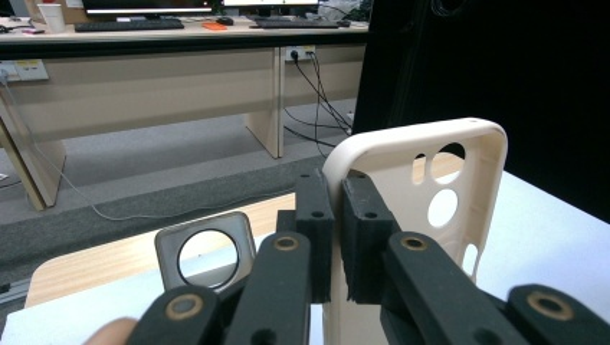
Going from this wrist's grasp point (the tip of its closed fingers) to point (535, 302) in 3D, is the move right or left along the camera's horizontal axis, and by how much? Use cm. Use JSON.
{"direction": "right", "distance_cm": 3.2}

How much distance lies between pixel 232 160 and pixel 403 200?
184.9cm

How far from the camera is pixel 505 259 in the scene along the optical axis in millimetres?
429

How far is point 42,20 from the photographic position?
1395 millimetres

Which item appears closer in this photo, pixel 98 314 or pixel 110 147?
pixel 98 314

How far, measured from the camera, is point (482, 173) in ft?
0.60

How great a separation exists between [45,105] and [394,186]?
64.51 inches

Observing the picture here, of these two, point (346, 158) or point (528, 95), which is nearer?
point (346, 158)

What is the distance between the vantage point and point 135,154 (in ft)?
6.41

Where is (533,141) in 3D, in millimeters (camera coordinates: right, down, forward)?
(782, -108, 1061)

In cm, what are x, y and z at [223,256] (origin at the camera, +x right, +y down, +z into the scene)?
(-10.6, 11.0, 41.0)

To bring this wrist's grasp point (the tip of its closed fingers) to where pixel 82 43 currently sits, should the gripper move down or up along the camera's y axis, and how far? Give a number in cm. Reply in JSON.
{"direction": "up", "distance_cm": 39.5}

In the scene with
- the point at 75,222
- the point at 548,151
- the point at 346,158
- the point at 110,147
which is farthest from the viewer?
the point at 110,147

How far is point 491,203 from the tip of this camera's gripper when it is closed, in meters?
0.12

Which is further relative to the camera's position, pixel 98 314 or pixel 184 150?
pixel 184 150

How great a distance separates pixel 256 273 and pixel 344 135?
2226mm

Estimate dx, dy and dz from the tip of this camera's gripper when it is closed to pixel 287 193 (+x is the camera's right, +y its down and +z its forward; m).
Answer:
(-0.104, 0.102, 1.557)

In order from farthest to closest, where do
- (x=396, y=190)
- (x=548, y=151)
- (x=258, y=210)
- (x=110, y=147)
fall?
(x=110, y=147) → (x=548, y=151) → (x=258, y=210) → (x=396, y=190)

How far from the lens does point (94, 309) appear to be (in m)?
0.34

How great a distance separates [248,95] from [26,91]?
93.3 centimetres

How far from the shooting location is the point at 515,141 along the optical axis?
111.3cm

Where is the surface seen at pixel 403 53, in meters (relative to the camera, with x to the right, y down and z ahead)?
(0.452, -0.545, 1.422)

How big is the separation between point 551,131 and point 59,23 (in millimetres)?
1887

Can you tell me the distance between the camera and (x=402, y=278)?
2.47 inches

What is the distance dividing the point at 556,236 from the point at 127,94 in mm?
1597

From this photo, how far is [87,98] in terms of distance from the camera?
1359mm

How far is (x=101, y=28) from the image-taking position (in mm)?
1314
